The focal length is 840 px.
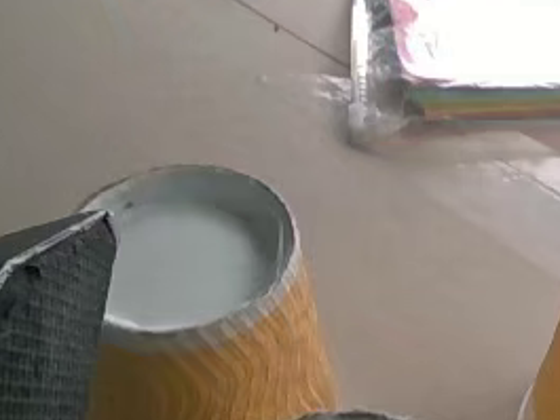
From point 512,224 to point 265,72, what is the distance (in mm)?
137

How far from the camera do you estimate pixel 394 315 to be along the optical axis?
0.265 meters

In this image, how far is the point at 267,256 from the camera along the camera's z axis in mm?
178

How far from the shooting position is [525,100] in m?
0.325

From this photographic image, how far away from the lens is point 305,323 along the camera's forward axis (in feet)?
0.604

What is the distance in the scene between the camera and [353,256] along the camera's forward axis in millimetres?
284

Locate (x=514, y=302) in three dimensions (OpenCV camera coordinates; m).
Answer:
(0.075, 0.029, 0.265)

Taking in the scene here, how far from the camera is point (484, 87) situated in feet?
1.069

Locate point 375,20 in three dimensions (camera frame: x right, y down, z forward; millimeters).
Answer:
(45, -90, 388)

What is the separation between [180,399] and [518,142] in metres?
0.197

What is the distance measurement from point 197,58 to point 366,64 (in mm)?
79

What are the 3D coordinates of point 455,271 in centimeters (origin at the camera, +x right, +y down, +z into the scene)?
(5.8, 2.0, 27.6)

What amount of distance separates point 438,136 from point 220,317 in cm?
18.4

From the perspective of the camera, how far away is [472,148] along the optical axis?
0.319m

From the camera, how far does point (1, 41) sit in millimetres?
408

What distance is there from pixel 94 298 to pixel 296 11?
0.331m

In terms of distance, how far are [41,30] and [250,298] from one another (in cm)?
28.8

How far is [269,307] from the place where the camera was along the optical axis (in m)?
0.169
